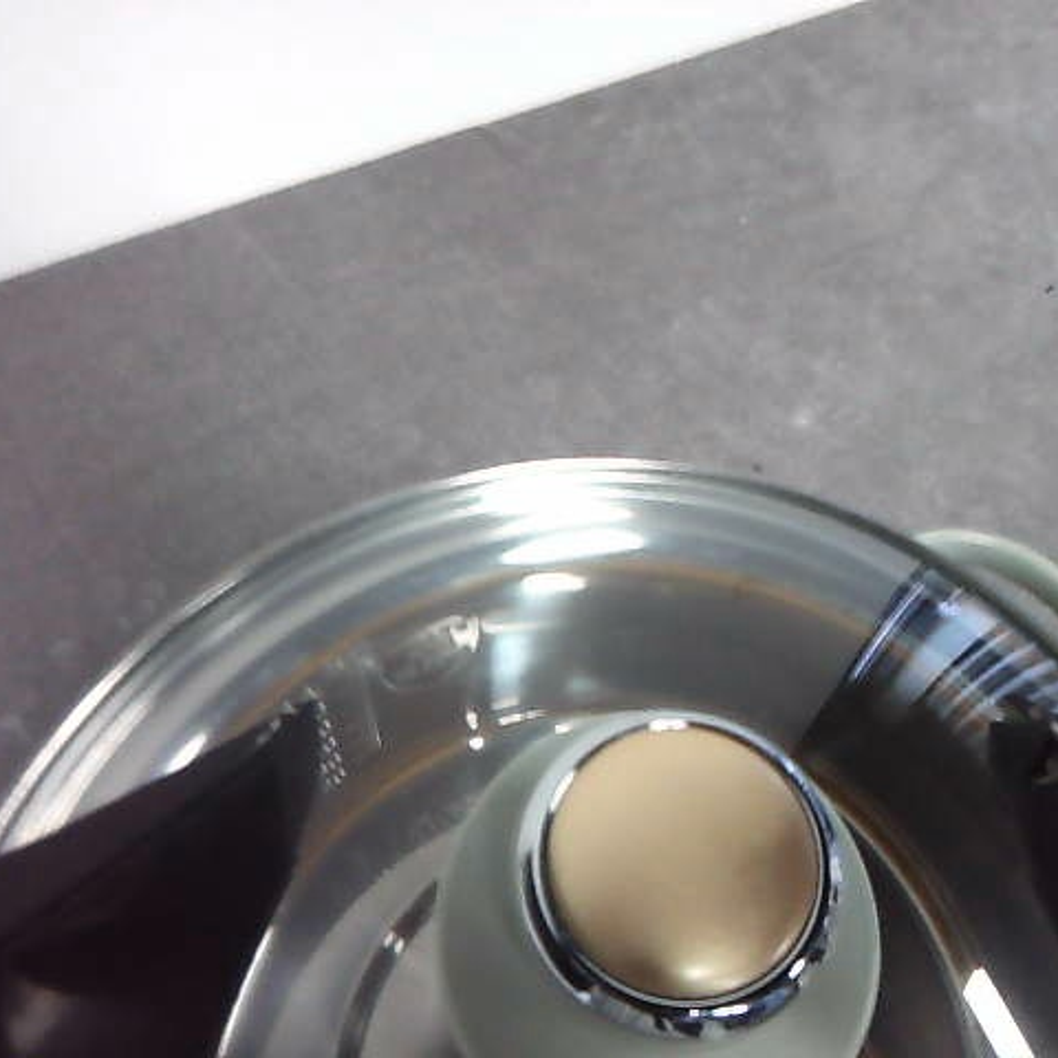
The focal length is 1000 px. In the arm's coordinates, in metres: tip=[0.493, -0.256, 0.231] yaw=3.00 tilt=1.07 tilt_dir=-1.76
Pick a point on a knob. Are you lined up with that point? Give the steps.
Knob: at (686, 867)
Spot straight below the gripper: (648, 803)
Offset right in the image ≈ 0.005 m
Offset up in the image ≈ -0.009 m
Image right, in the arm's axes = (cos(yaw), sin(yaw)) = (cos(3.00), sin(3.00)) = (-0.990, 0.141)
Image up, in the arm's axes = (-sin(yaw), cos(yaw)) = (-0.141, -0.990)
Move = offset right × image right + offset up × image up = 0.005 × (-0.990, 0.141) + (-0.009) × (-0.141, -0.990) = (-0.004, 0.010) m
New position = tip + move = (0.493, -0.256) + (-0.004, 0.010) = (0.489, -0.246) m
Length of the move = √((-0.004)² + 0.010²) = 0.011 m
Lined up (within 0.02 m)? 0.011 < 0.02, so yes
